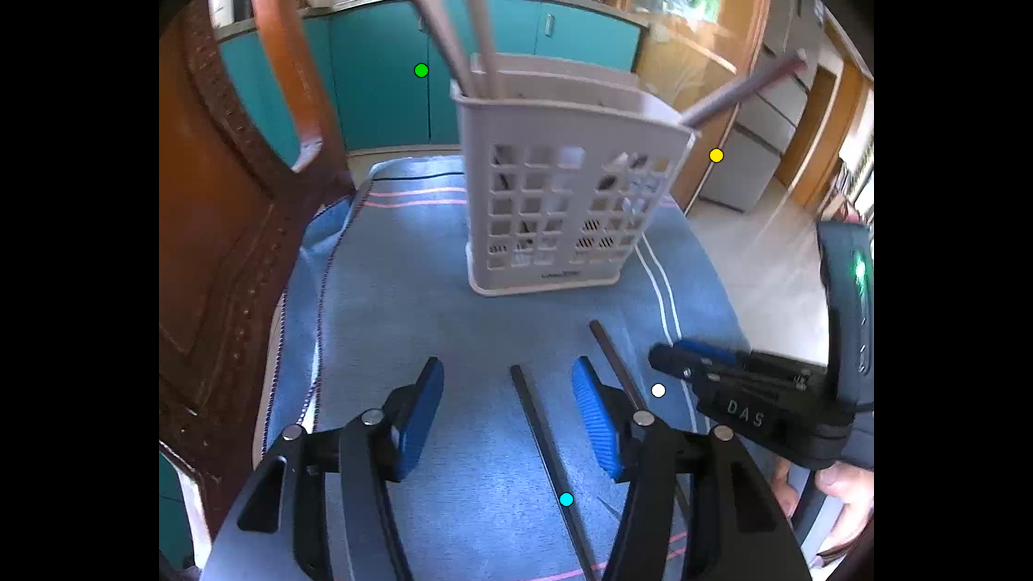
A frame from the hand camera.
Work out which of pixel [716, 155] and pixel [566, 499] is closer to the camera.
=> Pixel [566, 499]
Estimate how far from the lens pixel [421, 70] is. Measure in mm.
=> 843mm
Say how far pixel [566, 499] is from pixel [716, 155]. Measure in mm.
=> 866mm
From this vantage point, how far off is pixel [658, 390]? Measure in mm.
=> 190mm
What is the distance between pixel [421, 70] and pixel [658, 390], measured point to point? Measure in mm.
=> 1250mm
